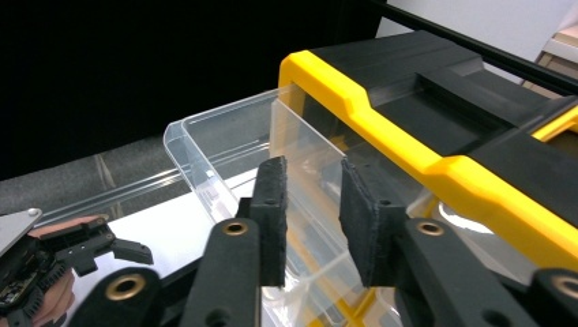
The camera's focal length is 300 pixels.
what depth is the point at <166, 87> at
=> about 1285mm
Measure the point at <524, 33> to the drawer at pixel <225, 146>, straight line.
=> about 1269mm
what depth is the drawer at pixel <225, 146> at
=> about 202mm
